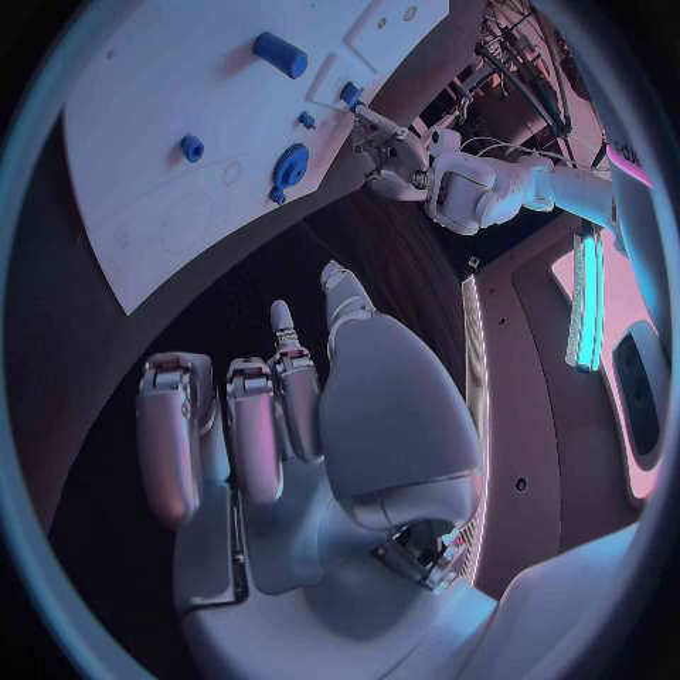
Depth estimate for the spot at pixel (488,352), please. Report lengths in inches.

~60 in

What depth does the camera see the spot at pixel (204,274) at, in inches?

~10 in

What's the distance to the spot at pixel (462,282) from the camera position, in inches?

~100 in

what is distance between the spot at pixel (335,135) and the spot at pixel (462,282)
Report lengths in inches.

~121 in

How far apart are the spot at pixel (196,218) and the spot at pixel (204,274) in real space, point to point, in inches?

~5 in

